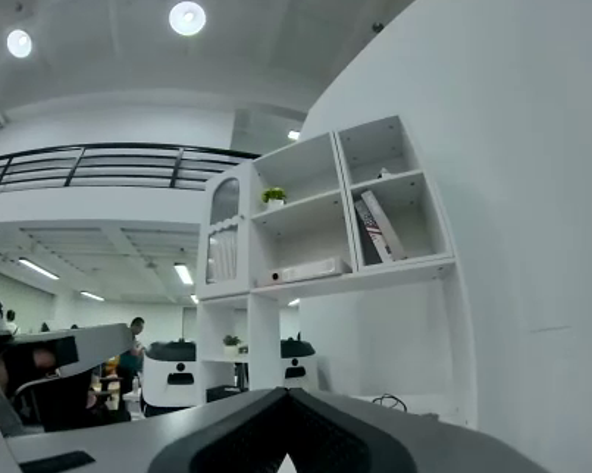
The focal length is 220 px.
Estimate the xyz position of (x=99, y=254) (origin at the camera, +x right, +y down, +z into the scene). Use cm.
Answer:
(-297.7, 15.0, 271.5)

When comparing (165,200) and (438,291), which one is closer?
(438,291)

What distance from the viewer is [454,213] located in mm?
801

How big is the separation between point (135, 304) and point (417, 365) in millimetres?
5471

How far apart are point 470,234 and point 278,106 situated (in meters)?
3.64

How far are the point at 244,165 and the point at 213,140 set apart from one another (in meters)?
2.42

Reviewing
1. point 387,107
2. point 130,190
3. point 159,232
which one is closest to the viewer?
point 387,107

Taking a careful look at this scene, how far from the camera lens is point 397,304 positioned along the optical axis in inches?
39.28

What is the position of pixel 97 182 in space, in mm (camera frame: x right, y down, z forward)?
(-2350, -748, 2165)

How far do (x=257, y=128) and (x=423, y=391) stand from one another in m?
4.79

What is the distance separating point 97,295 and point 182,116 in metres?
4.41

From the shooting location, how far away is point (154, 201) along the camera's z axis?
2162 mm

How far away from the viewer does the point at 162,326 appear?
4088 mm

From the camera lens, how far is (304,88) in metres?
3.77

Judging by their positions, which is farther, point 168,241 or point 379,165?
point 168,241

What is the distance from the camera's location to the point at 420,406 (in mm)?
572

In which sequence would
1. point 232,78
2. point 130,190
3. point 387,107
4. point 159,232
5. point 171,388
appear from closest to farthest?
point 171,388 → point 387,107 → point 130,190 → point 159,232 → point 232,78

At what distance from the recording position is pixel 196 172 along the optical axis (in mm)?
2659

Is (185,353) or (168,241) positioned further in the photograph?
(168,241)

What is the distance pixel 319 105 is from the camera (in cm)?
226.6

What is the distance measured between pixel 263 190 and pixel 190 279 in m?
2.95

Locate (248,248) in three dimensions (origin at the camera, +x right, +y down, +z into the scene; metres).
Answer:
(-0.182, 0.046, 0.850)

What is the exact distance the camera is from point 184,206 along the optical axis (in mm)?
2252
